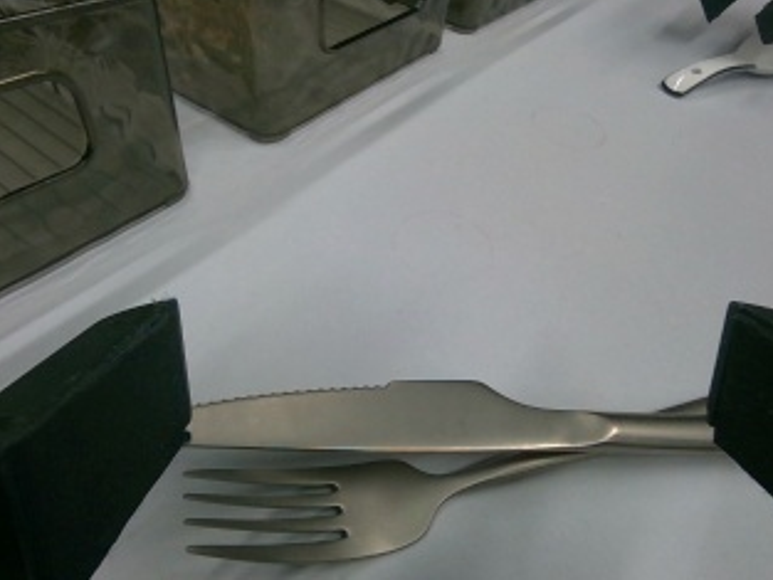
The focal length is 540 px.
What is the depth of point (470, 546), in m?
0.137
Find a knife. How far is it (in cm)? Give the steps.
Position in the image: (408, 415)
Edges: (451, 381), (451, 450)
Apparent size = 450 - 381 = 69 px
True size ≈ 1.9 cm
Depth = focal length · true size / apparent size = 540 · 1.9 / 69 = 14.9 cm
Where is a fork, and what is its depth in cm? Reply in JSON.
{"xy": [339, 499], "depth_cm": 13.9}
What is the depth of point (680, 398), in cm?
17.6
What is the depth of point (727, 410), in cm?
8.5
